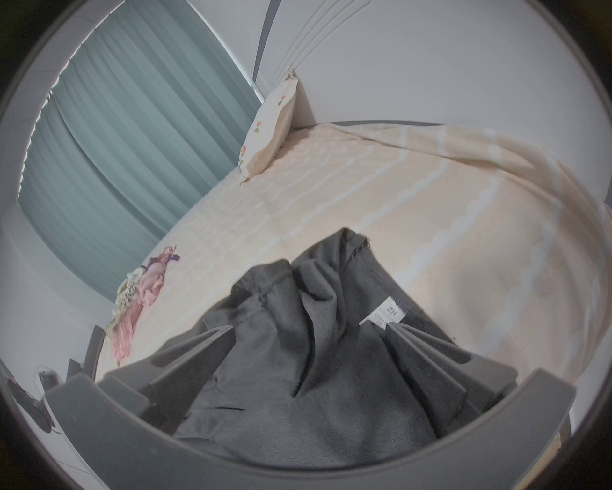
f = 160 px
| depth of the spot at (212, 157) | 124.9cm |
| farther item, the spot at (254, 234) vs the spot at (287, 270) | the spot at (254, 234) |
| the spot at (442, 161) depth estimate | 17.5cm |
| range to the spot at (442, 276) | 10.2cm |
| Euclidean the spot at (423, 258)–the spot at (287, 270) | 11.9cm |
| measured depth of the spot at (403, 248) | 13.7cm |
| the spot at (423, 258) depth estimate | 11.9cm |
